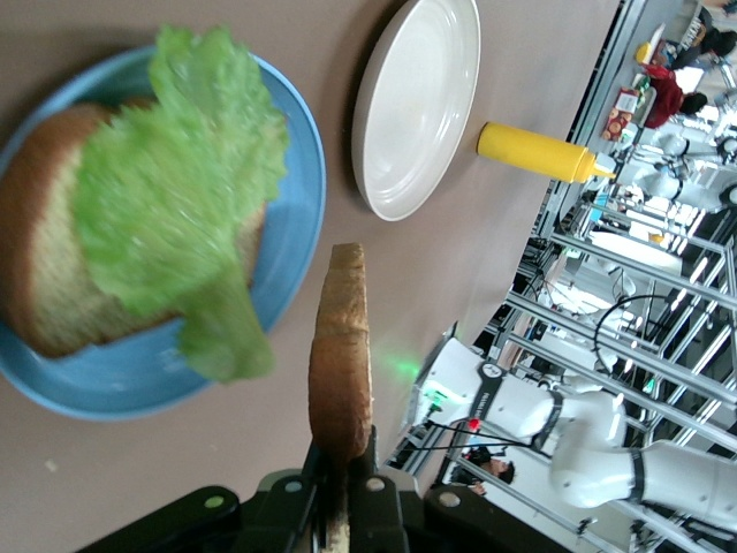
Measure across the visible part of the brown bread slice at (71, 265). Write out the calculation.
Actual span ≈ 8.9 cm
Edge pixels: (29, 136), (97, 343)
Apparent span = √((97 − 29)² + (343 − 136)²) = 218 px
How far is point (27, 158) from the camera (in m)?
0.152
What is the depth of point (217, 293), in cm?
20.6
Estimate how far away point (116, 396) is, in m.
0.241
